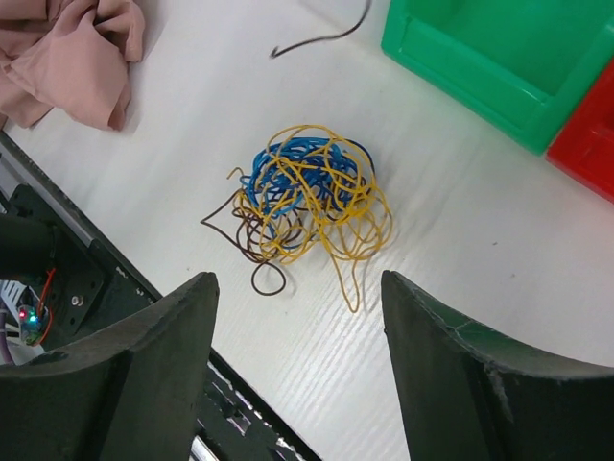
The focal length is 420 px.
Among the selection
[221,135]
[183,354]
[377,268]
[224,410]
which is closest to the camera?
[183,354]

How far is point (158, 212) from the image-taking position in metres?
0.370

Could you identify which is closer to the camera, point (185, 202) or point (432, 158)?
point (432, 158)

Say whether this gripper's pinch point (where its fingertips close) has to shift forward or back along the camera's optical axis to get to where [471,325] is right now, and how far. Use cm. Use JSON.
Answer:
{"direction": "back", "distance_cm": 5.4}

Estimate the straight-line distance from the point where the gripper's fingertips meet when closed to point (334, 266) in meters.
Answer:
0.139

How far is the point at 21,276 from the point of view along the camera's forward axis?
0.383 metres

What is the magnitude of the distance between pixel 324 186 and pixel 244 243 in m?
0.104

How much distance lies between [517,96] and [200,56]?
286 millimetres

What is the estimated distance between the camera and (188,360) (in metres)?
0.111

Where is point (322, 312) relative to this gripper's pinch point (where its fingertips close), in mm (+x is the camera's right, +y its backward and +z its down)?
(14, -134, 39)

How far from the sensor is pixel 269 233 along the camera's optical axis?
0.302 meters

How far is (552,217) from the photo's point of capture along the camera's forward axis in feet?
0.765

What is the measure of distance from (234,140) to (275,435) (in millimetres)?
228

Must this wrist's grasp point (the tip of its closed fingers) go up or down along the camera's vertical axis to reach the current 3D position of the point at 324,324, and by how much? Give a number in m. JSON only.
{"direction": "down", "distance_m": 0.046}

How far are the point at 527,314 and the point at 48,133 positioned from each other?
1.677 feet

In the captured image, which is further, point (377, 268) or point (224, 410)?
point (224, 410)

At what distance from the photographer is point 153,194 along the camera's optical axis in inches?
14.87

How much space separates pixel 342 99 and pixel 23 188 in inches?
14.89

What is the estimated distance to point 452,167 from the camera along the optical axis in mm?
263

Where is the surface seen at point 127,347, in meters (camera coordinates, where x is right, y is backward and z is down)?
(-0.035, -0.080, 0.023)

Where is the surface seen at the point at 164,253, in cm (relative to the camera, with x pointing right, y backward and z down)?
(-12.4, -35.8, 2.0)

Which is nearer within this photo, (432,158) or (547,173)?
(547,173)

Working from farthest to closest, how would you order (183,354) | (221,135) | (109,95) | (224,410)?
(109,95) > (221,135) > (224,410) > (183,354)

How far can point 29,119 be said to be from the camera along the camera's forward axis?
0.478 meters

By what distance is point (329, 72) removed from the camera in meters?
0.318

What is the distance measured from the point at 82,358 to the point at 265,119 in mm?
287

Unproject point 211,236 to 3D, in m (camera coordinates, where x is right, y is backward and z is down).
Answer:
(-0.078, -0.338, 0.005)
